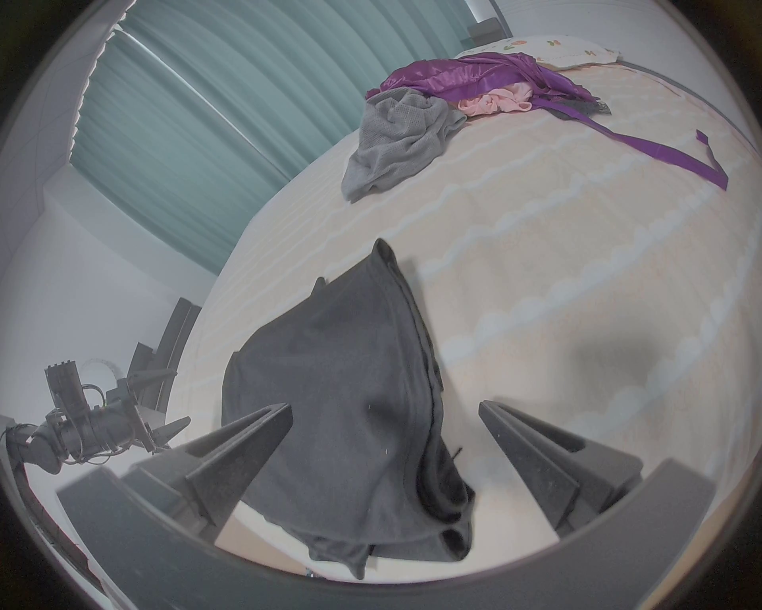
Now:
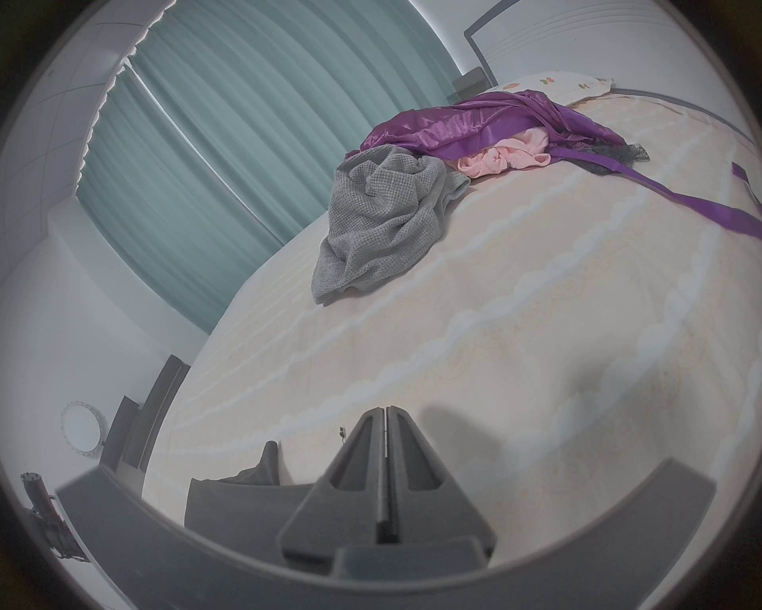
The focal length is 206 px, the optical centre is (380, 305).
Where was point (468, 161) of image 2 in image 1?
[467, 103]
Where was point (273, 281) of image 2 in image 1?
[291, 205]
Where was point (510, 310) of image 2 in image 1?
[477, 184]
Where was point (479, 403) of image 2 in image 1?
[456, 220]
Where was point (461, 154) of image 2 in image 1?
[461, 97]
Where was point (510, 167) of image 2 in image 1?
[499, 110]
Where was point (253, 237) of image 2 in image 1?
[259, 174]
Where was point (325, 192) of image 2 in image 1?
[334, 128]
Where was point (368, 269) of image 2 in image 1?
[390, 169]
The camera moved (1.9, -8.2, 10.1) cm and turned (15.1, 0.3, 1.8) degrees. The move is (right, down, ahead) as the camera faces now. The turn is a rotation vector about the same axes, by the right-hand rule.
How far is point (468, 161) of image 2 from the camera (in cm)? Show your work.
Same point in image 1: (467, 103)
Lens distortion: too large to triangulate
Estimated depth ≈ 23.6 cm
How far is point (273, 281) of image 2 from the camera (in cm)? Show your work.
Same point in image 1: (291, 205)
Lens distortion: too large to triangulate
Estimated depth ≈ 60.3 cm
